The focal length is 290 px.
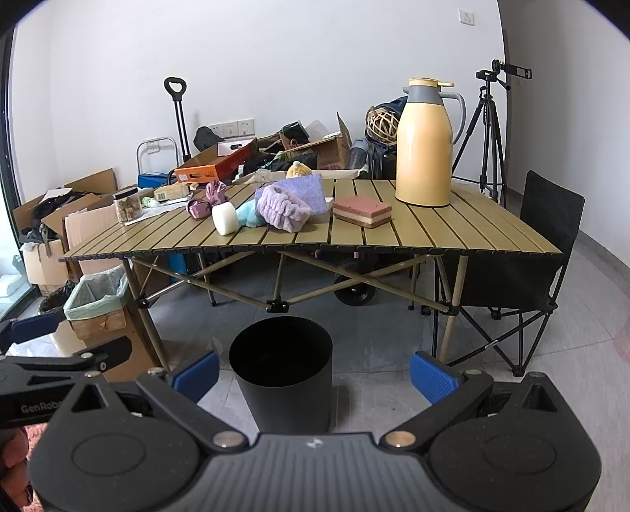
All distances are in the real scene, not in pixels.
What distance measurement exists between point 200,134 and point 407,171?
3.925ft

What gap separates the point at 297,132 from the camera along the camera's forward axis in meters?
1.228

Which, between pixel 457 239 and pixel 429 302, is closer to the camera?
pixel 457 239

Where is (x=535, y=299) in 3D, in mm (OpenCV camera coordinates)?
(616, 44, 656)

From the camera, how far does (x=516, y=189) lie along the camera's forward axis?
2314 millimetres

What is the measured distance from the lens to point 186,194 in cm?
91.2

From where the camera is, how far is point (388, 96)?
1239 mm

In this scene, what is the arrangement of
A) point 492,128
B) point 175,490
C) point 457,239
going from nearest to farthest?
point 175,490, point 457,239, point 492,128

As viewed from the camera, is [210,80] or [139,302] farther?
[210,80]

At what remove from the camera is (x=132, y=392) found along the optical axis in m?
0.074

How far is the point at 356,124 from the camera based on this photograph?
133.2 centimetres

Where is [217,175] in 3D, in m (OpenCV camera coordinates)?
(-0.373, -0.404, 1.001)

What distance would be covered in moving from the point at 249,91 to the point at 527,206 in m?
1.384

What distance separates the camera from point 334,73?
1.197 metres

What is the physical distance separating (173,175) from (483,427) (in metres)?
1.322

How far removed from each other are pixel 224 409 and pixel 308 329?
374mm

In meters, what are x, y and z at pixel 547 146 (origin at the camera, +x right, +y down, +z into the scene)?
(2.012, -1.202, 1.750)

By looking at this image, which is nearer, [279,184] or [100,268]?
[279,184]

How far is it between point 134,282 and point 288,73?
1240 millimetres

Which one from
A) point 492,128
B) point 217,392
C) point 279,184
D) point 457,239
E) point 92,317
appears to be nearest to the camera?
point 457,239

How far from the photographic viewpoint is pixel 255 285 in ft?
4.428

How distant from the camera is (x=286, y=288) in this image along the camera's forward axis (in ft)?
4.290

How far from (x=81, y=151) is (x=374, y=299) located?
2109 mm
